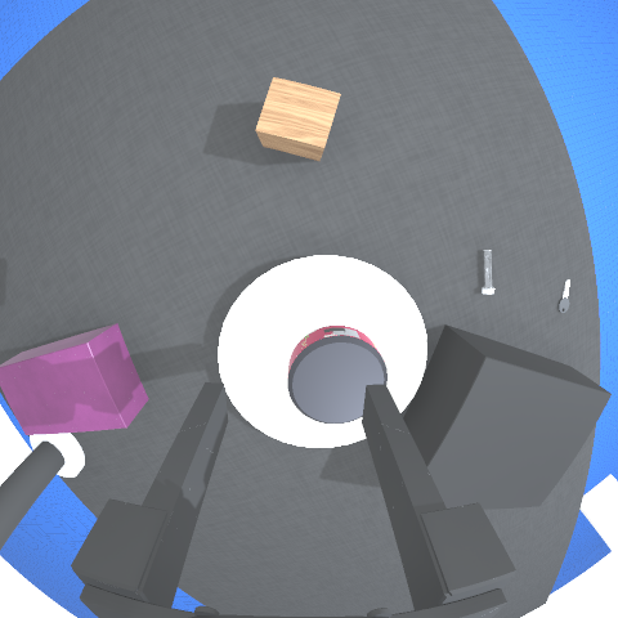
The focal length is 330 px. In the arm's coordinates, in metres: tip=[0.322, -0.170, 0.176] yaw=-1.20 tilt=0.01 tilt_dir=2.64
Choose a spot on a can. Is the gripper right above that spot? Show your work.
Can: pixel (334, 374)
Where the gripper would land: (296, 326)
Offset right in the image ≈ 0.030 m
Offset up in the image ≈ -0.028 m
Image right, in the arm's axes = (cos(yaw), sin(yaw)) = (cos(-1.20), sin(-1.20)) = (0.362, -0.932)
Image up, in the arm's axes = (-sin(yaw), cos(yaw)) = (0.932, 0.362)
Move = offset right × image right + offset up × image up = 0.030 × (0.362, -0.932) + (-0.028) × (0.932, 0.362) = (-0.015, -0.038) m
Target = tip + move = (0.322, -0.170) + (-0.015, -0.038) = (0.307, -0.208) m
Length of the move = √((-0.015)² + (-0.038)²) = 0.041 m
Lined up (within 0.02 m)? 0.041 ≥ 0.02, so no
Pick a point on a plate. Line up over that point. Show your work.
Plate: pixel (300, 313)
Where the gripper would land: (296, 326)
Offset right in the image ≈ 0.003 m
Offset up in the image ≈ 0.013 m
Image right, in the arm's axes = (cos(yaw), sin(yaw)) = (cos(-1.20), sin(-1.20)) = (0.362, -0.932)
Image up, in the arm's axes = (-sin(yaw), cos(yaw)) = (0.932, 0.362)
Move = offset right × image right + offset up × image up = 0.003 × (0.362, -0.932) + 0.013 × (0.932, 0.362) = (0.013, 0.002) m
Target = tip + move = (0.322, -0.170) + (0.013, 0.002) = (0.335, -0.168) m
Length of the move = √(0.013² + 0.002²) = 0.013 m
Already lined up (within 0.02 m)? 0.013 < 0.02, so yes
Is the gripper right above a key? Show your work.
Key: pixel (564, 300)
Where the gripper would land: (296, 326)
Offset right in the image ≈ 0.301 m
Offset up in the image ≈ 0.028 m
Image right, in the arm's axes = (cos(yaw), sin(yaw)) = (cos(-1.20), sin(-1.20)) = (0.362, -0.932)
Image up, in the arm's axes = (-sin(yaw), cos(yaw)) = (0.932, 0.362)
Move = offset right × image right + offset up × image up = 0.301 × (0.362, -0.932) + 0.028 × (0.932, 0.362) = (0.135, -0.270) m
Target = tip + move = (0.322, -0.170) + (0.135, -0.270) = (0.457, -0.440) m
Length of the move = √(0.135² + (-0.270)²) = 0.302 m
Lined up (within 0.02 m)? 0.302 ≥ 0.02, so no
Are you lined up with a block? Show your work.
Block: pixel (296, 119)
Where the gripper would land: (296, 326)
Offset right in the image ≈ -0.001 m
Offset up in the image ≈ 0.166 m
Image right, in the arm's axes = (cos(yaw), sin(yaw)) = (cos(-1.20), sin(-1.20)) = (0.362, -0.932)
Image up, in the arm's axes = (-sin(yaw), cos(yaw)) = (0.932, 0.362)
Move = offset right × image right + offset up × image up = -0.001 × (0.362, -0.932) + 0.166 × (0.932, 0.362) = (0.154, 0.061) m
Target = tip + move = (0.322, -0.170) + (0.154, 0.061) = (0.476, -0.109) m
Length of the move = √(0.154² + 0.061²) = 0.166 m
Lined up (within 0.02 m)? 0.166 ≥ 0.02, so no
